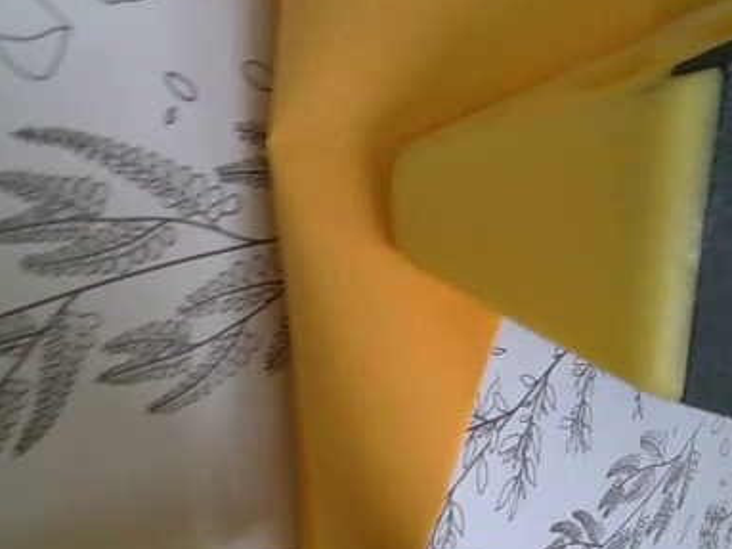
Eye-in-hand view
- I'm trying to figure out if the spot at [560, 272] or the spot at [528, 69] is closer to the camera. Which?
- The spot at [560, 272]
- Using depth, how far is the spot at [687, 366] from the paper seen at [446, 48]?
- About 5.1 cm
- At what distance from the camera does the spot at [35, 33] appear?
- About 8.1 cm
- Say which is nearer to the lens: the spot at [687, 366] or the paper seen at [446, 48].
- The spot at [687, 366]
- Of the spot at [637, 500] and the spot at [417, 64], which sits deeper in the scene?
- The spot at [637, 500]
- Find the real distance, not the image one, between the spot at [560, 272] and the spot at [528, 69].
- About 3.5 cm
- Distance of the spot at [148, 56] from the lens?
- About 9.0 cm
- Could you work out the distance between the spot at [148, 56] and the spot at [637, 500]?
- About 16.2 cm
